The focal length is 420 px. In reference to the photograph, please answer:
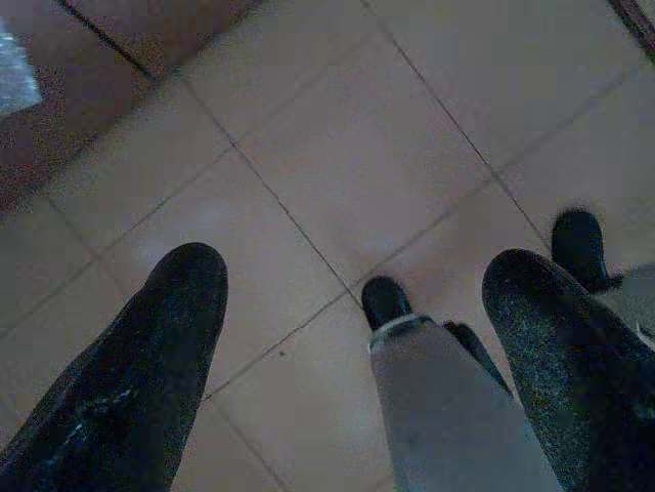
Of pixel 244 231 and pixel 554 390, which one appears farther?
pixel 244 231

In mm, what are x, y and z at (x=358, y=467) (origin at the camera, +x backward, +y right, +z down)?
(-708, 46, 380)

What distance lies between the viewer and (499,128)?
640 millimetres

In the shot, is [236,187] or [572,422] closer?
[572,422]

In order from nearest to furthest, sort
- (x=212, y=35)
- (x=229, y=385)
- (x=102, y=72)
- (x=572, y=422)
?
(x=572, y=422), (x=102, y=72), (x=212, y=35), (x=229, y=385)

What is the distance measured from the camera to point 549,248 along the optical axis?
65.5cm

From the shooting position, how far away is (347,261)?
0.675 meters

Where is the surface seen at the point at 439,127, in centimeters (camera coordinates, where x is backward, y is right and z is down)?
(-64.4, 17.0, -18.9)

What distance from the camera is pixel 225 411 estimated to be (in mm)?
706

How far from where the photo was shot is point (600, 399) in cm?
6.4

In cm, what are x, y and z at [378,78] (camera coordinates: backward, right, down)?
(-64.0, 7.3, -26.5)

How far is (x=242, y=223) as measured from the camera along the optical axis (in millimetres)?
672

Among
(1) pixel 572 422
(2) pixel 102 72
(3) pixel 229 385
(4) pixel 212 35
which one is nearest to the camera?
(1) pixel 572 422

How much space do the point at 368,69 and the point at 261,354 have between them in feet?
1.623

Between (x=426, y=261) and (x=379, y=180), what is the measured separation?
0.499ft

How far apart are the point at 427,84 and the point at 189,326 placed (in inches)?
25.49

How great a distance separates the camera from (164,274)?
8.4 cm

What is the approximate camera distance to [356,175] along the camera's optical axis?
2.163ft

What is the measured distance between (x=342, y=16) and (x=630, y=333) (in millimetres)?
672

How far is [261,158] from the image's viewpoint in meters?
0.662

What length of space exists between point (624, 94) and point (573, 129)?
0.089m

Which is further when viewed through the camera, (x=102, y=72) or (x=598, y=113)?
(x=598, y=113)

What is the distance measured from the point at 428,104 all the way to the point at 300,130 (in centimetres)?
20.6
